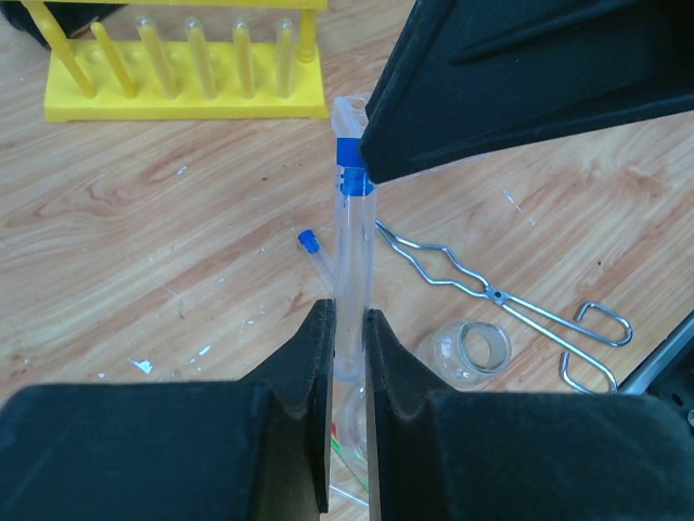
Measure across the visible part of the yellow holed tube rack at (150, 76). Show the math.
True span ~ 22.8 cm
Edges: (50, 60), (318, 57)
Span in pixels = sqrt((318 - 50)**2 + (60 - 57)**2) = 268 px
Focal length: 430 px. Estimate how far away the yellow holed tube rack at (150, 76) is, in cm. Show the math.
Distance = focal length * true span / span in pixels = 430 * 22.8 / 268 = 36.6 cm
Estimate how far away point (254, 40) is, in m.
0.409
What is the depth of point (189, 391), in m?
0.034
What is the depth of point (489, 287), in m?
0.352
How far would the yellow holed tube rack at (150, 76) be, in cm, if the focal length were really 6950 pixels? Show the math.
Distance = focal length * true span / span in pixels = 6950 * 22.8 / 268 = 591.3 cm
